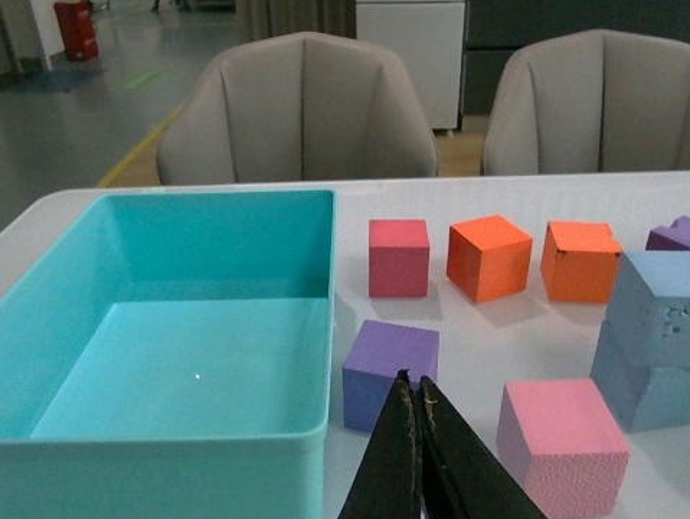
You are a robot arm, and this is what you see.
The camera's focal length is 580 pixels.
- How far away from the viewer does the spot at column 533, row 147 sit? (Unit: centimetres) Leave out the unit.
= 100.7
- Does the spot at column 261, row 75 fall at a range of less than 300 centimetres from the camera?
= Yes
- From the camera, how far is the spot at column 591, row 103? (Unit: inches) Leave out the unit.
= 40.0
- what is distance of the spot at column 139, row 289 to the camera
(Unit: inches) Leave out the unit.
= 24.0
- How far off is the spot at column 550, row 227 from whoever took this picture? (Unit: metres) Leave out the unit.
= 0.578
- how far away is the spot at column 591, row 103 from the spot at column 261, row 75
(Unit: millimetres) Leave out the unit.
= 593
